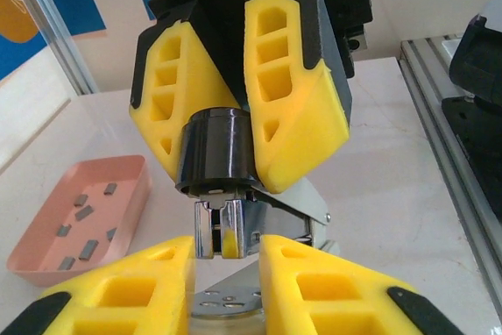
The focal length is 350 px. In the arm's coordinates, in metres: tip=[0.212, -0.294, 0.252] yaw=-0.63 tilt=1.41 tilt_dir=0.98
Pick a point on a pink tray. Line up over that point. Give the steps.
Pink tray: at (40, 252)
Spot straight below the gripper: (228, 255)
Error right in the picture ~ -0.304 m
Error up in the picture ~ 0.209 m
Picture right, in the arm's axes = (cos(yaw), sin(yaw)) = (cos(-0.63), sin(-0.63)) = (0.808, -0.589)
Picture up, in the arm's axes = (-sin(yaw), cos(yaw)) = (0.589, 0.808)
Move = error right * picture right + error up * picture up = -0.304 * (0.808, -0.589) + 0.209 * (0.589, 0.808) = (-0.123, 0.348) m
Goal = tip + move = (0.212, -0.294) + (-0.123, 0.348) = (0.089, 0.054) m
Length of the move = sqrt((-0.123)**2 + 0.348**2) = 0.369 m
Lined up to begin with (within 0.02 m)? 0.369 >= 0.02, so no
